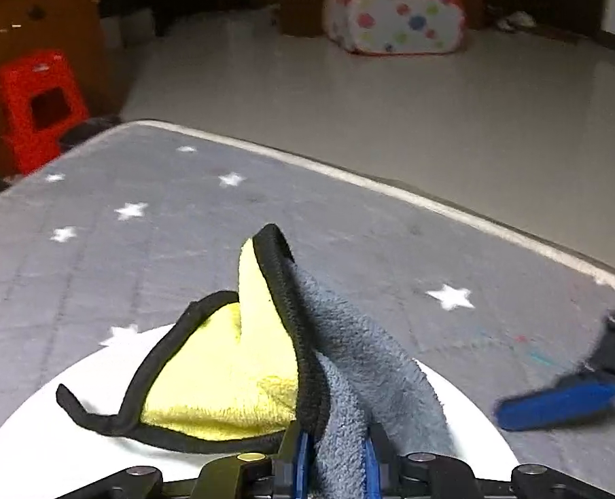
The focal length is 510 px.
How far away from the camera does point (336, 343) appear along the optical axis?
0.488 feet

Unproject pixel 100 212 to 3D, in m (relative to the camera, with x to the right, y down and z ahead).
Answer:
(-0.176, -0.035, 0.410)

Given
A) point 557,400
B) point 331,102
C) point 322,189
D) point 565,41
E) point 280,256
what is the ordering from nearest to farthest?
point 280,256 → point 557,400 → point 322,189 → point 331,102 → point 565,41

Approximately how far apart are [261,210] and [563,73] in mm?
3340

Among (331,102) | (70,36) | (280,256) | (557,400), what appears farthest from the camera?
(331,102)

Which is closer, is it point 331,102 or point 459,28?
point 331,102

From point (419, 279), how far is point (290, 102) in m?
2.285

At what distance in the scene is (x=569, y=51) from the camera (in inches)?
137.95

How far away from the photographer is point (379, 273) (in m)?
0.320

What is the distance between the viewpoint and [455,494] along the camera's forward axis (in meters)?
0.081

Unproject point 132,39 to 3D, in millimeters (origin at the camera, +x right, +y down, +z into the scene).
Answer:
(-1458, -1780, 3809)

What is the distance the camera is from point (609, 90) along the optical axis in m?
2.781

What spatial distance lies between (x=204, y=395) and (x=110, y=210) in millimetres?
303

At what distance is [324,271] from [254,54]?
10.622 feet

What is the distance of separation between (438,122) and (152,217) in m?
2.060

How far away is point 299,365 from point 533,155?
2.115 meters

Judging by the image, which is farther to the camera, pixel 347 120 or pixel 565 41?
pixel 565 41

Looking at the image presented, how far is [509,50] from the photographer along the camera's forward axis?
10.915 feet

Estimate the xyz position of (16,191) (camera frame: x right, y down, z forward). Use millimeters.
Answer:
(-302, -69, 467)

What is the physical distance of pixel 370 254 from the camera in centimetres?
33.7

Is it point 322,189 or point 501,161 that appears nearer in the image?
point 322,189

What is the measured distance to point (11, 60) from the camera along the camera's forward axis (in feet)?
5.983

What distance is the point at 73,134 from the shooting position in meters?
1.671
